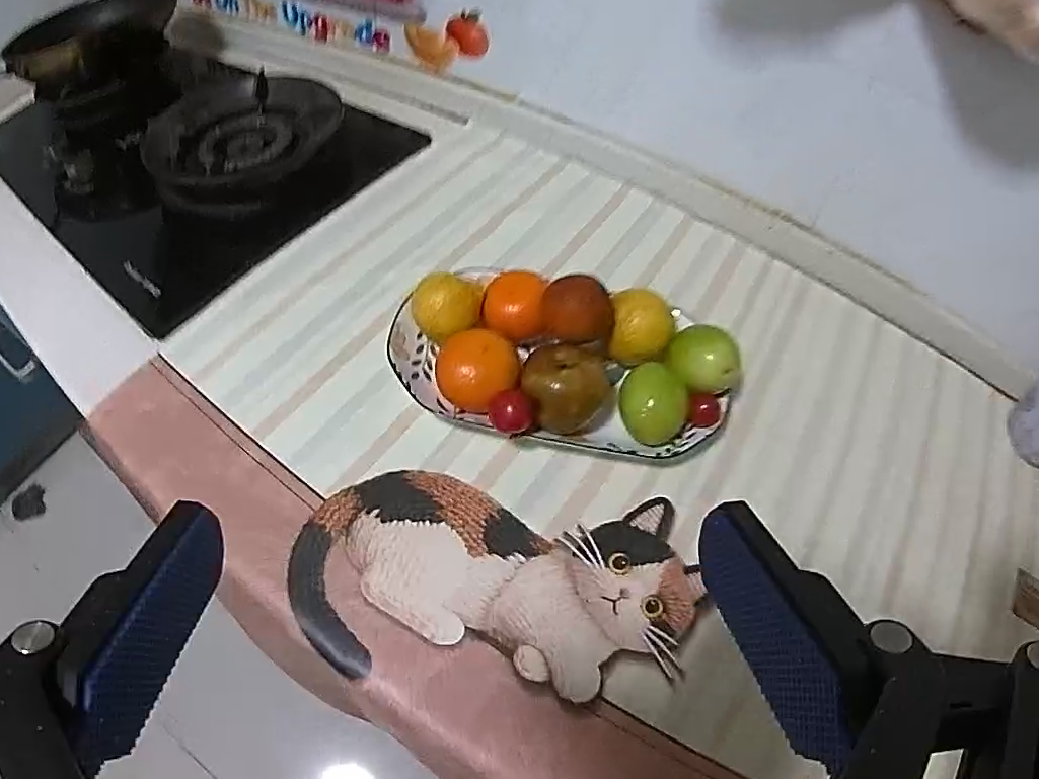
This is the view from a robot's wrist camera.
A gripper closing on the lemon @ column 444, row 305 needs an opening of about 2 inches.
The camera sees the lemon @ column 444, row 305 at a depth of 19 inches.
